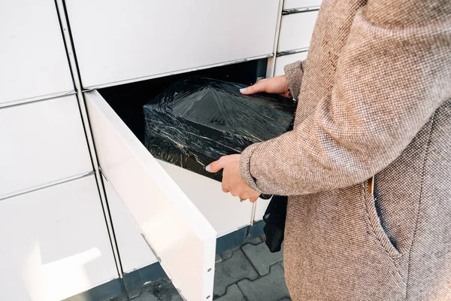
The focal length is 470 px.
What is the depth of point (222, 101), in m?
1.062
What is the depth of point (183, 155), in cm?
106.7
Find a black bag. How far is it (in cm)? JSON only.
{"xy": [211, 123], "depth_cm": 100.6}
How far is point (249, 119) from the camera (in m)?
1.028
